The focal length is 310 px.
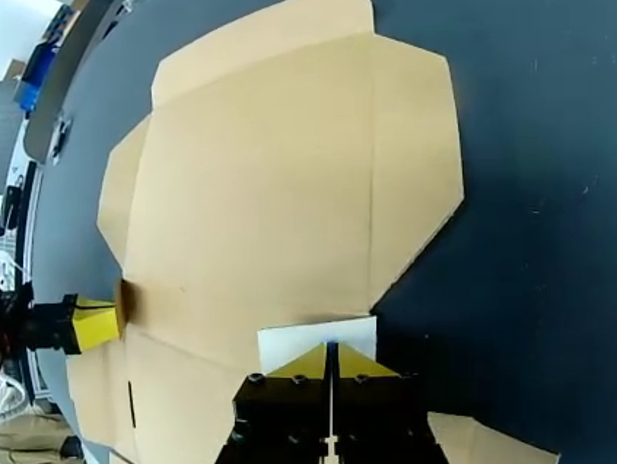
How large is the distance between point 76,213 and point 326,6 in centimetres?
34.3

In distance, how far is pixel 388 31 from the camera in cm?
13.1

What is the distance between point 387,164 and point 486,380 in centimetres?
9.4

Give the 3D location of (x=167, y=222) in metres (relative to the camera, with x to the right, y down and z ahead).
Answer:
(-0.093, -0.006, 0.186)

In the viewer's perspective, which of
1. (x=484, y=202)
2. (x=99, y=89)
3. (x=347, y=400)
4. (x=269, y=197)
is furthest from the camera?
(x=99, y=89)

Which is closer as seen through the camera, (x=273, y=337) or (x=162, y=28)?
(x=273, y=337)

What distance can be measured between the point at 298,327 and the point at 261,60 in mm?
155

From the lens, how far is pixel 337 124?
5.32 inches

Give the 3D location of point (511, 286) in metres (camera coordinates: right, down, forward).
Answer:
(0.072, 0.020, 0.092)

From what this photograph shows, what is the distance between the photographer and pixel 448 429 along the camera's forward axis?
92 mm

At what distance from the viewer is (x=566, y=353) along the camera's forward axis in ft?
0.25

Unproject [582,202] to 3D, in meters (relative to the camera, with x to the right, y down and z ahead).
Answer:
(0.102, -0.012, 0.081)

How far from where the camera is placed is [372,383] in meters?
0.08

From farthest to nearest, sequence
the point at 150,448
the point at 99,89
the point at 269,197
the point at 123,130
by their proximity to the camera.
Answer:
the point at 99,89 > the point at 123,130 > the point at 150,448 > the point at 269,197

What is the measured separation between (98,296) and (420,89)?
0.30 metres

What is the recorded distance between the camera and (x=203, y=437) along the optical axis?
15.3 centimetres

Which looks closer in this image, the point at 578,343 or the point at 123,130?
the point at 578,343

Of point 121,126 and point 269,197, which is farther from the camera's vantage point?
point 121,126

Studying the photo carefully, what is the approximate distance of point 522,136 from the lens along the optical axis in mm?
95

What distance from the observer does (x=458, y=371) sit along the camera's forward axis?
0.10 meters

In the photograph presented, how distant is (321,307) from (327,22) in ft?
0.51

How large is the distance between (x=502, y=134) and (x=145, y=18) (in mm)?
477

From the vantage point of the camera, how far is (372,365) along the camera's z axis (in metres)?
0.09
